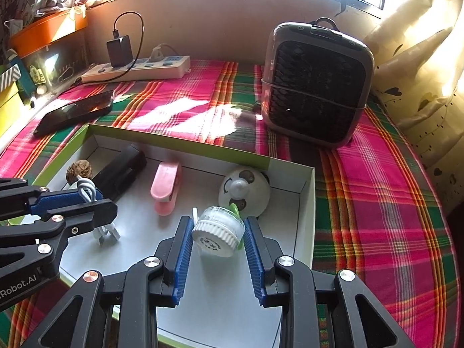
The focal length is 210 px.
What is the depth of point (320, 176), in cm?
19.2
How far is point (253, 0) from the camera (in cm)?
32.5
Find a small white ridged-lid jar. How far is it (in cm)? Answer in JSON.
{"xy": [218, 232], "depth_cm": 10.1}
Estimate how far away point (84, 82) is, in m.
0.37
